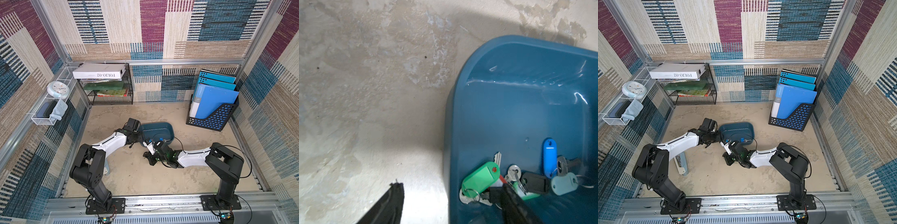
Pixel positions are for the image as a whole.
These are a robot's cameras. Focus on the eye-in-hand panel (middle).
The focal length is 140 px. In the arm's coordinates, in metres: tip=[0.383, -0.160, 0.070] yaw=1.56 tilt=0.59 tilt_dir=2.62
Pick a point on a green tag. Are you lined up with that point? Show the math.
Green tag: pixel (480, 177)
Where the gripper would land: (452, 190)
Offset right in the image ≈ 0.046 m
Offset up in the image ≈ -0.015 m (measured parallel to the ground, though from here the point appears above the landing spot)
Image right, in the arm's axes = (cos(yaw), sin(yaw)) = (cos(1.56), sin(1.56)) = (0.011, 1.000)
Image up, in the arm's axes = (-sin(yaw), cos(yaw)) = (-1.000, 0.011)
Move = offset right × image right + offset up × image up = 0.046 × (0.011, 1.000) + (-0.015) × (-1.000, 0.011) = (0.016, 0.046) m
Target = tip + move = (0.383, -0.160) + (0.016, 0.046) = (0.399, -0.114) m
Length of the move = √(0.016² + 0.046²) = 0.049 m
Lined up (within 0.02 m)? 0.049 ≥ 0.02, so no
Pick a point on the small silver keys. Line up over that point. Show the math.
Small silver keys: pixel (513, 174)
Where the gripper would land: (452, 190)
Offset right in the image ≈ 0.091 m
Offset up in the image ≈ -0.017 m (measured parallel to the ground, though from here the point appears above the landing spot)
Image right, in the arm's axes = (cos(yaw), sin(yaw)) = (cos(1.56), sin(1.56)) = (0.011, 1.000)
Image up, in the arm's axes = (-sin(yaw), cos(yaw)) = (-1.000, 0.011)
Move = offset right × image right + offset up × image up = 0.091 × (0.011, 1.000) + (-0.017) × (-1.000, 0.011) = (0.018, 0.091) m
Target = tip + move = (0.383, -0.160) + (0.018, 0.091) = (0.401, -0.069) m
Length of the move = √(0.018² + 0.091²) = 0.093 m
Lined up before moving (within 0.02 m)? 0.093 ≥ 0.02, so no
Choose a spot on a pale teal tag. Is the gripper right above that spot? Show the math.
Pale teal tag: pixel (564, 183)
Where the gripper would land: (452, 190)
Offset right in the image ≈ 0.169 m
Offset up in the image ≈ -0.035 m (measured parallel to the ground, though from here the point appears above the landing spot)
Image right, in the arm's axes = (cos(yaw), sin(yaw)) = (cos(1.56), sin(1.56)) = (0.011, 1.000)
Image up, in the arm's axes = (-sin(yaw), cos(yaw)) = (-1.000, 0.011)
Move = offset right × image right + offset up × image up = 0.169 × (0.011, 1.000) + (-0.035) × (-1.000, 0.011) = (0.037, 0.169) m
Target = tip + move = (0.383, -0.160) + (0.037, 0.169) = (0.420, 0.009) m
Length of the move = √(0.037² + 0.169²) = 0.173 m
Lined up (within 0.02 m)? 0.173 ≥ 0.02, so no
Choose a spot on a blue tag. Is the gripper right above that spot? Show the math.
Blue tag: pixel (550, 157)
Where the gripper would land: (452, 190)
Offset right in the image ≈ 0.147 m
Offset up in the image ≈ -0.001 m
Image right, in the arm's axes = (cos(yaw), sin(yaw)) = (cos(1.56), sin(1.56)) = (0.011, 1.000)
Image up, in the arm's axes = (-sin(yaw), cos(yaw)) = (-1.000, 0.011)
Move = offset right × image right + offset up × image up = 0.147 × (0.011, 1.000) + (-0.001) × (-1.000, 0.011) = (0.003, 0.147) m
Target = tip + move = (0.383, -0.160) + (0.003, 0.147) = (0.386, -0.013) m
Length of the move = √(0.003² + 0.147²) = 0.147 m
Lined up (within 0.02 m)? 0.147 ≥ 0.02, so no
